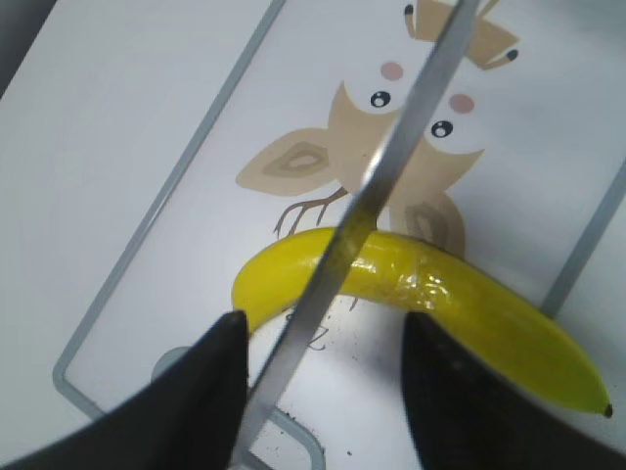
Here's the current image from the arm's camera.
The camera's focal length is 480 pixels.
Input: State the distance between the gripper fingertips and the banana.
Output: 12cm
